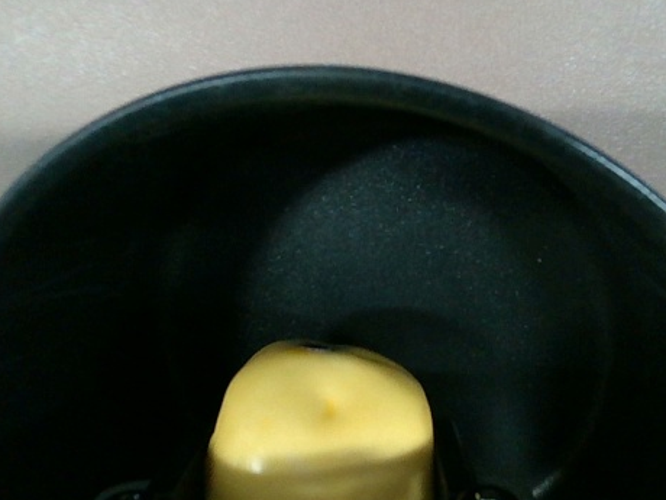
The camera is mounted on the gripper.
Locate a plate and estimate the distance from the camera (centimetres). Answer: I can't spot any plate.
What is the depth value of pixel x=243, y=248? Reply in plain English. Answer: The depth is 18.6 cm.
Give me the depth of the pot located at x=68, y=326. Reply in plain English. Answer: It's roughly 15.2 cm from the lens.
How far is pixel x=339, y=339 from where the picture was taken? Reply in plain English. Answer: It's 18.7 cm away.
